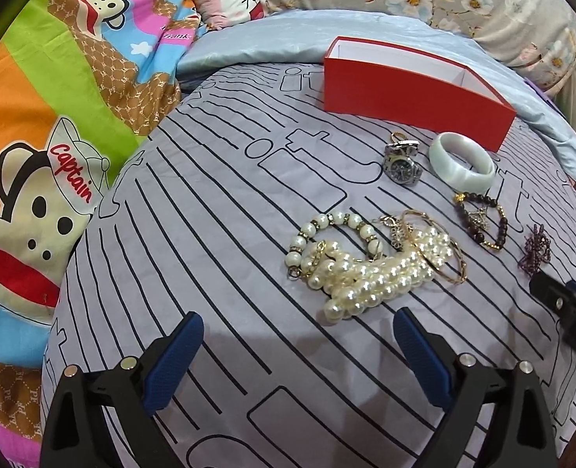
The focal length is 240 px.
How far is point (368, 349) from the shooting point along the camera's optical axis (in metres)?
0.114

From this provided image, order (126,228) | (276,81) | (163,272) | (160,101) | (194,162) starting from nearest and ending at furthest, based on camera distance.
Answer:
1. (163,272)
2. (126,228)
3. (194,162)
4. (276,81)
5. (160,101)

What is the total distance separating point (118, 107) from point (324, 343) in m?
0.467

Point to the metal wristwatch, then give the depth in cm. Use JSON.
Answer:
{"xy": [403, 164], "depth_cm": 17.2}

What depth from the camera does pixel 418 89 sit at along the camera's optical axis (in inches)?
7.31

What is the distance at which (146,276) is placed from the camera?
5.77 inches

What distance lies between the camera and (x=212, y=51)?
383mm

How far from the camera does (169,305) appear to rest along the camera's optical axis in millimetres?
135

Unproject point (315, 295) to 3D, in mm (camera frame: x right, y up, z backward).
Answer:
(16, -35, -135)

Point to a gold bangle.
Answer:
(441, 253)

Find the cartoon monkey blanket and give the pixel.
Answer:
(53, 151)

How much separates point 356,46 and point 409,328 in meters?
0.407

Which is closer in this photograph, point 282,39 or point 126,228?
point 126,228

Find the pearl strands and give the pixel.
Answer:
(359, 273)

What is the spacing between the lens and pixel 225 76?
349 millimetres

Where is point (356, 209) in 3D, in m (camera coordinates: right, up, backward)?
(0.049, 0.018, -0.166)

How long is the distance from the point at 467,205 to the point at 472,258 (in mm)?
54

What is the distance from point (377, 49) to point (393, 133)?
215mm

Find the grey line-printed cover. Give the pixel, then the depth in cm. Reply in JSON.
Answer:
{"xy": [225, 230], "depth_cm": 16.3}

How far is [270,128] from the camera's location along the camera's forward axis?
22.9 centimetres

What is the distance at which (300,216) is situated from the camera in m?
0.165

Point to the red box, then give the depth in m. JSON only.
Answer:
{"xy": [413, 96], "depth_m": 0.195}

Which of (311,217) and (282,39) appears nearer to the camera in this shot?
(311,217)
